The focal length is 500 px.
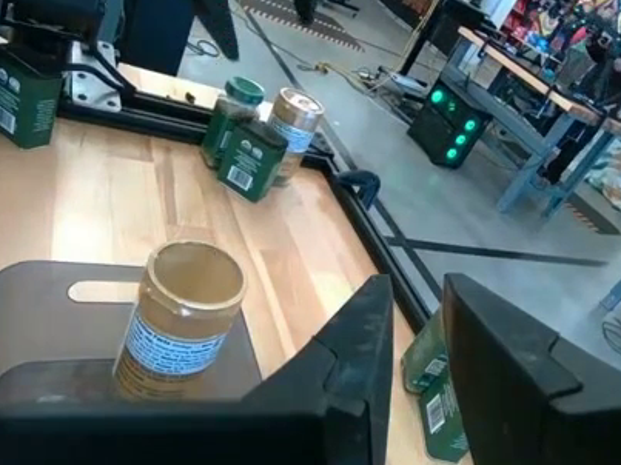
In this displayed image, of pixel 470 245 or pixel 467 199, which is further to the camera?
pixel 467 199

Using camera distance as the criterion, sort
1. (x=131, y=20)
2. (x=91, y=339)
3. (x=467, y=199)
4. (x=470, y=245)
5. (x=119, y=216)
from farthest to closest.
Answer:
(x=467, y=199)
(x=470, y=245)
(x=131, y=20)
(x=119, y=216)
(x=91, y=339)

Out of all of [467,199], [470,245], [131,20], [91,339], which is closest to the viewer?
[91,339]

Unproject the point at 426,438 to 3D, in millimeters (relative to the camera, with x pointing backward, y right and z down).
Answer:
(-424, 100, 176)

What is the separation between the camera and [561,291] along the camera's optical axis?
108.42 inches

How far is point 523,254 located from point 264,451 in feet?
10.446

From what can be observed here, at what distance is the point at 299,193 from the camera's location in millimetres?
670

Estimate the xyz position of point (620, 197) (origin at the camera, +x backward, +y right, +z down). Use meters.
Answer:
(-4.528, 2.998, -0.334)

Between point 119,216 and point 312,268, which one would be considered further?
point 312,268

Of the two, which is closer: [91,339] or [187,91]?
[91,339]

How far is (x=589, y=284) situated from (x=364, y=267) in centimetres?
298.7

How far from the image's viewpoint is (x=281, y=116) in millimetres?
604

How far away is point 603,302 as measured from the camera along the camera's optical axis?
287.5 centimetres

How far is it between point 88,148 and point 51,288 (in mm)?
284

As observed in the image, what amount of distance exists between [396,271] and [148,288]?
35.7 cm

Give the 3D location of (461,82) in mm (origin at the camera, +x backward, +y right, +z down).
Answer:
(-3551, 1113, -1106)

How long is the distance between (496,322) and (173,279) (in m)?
0.243

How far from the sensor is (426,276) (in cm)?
230.0

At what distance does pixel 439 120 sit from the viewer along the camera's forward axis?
3622 millimetres

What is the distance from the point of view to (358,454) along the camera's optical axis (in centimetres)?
6.1

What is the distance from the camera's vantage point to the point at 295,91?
62.6cm

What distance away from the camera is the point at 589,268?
321.0 centimetres

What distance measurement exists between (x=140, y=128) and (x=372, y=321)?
59.3 cm
